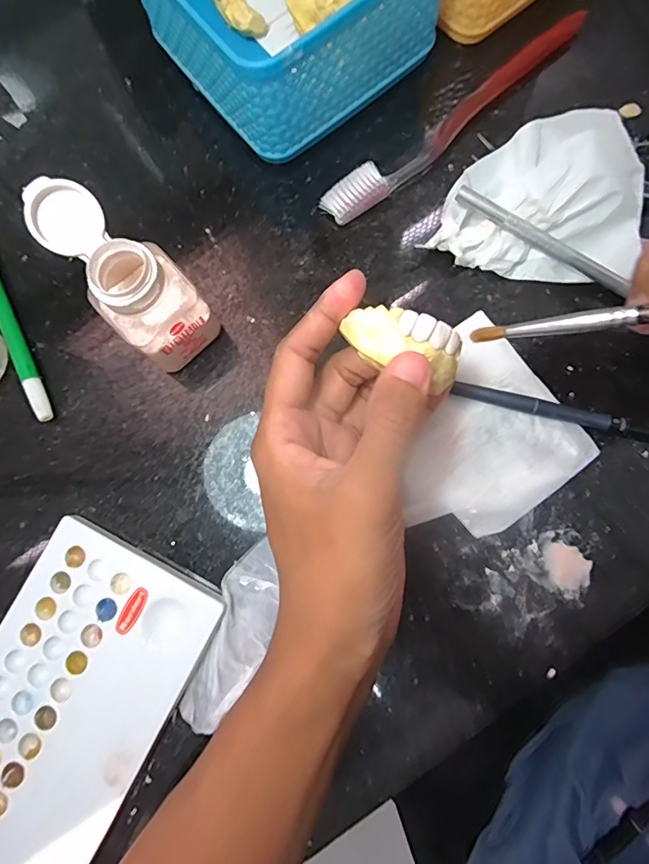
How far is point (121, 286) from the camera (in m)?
0.202
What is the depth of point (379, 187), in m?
0.255
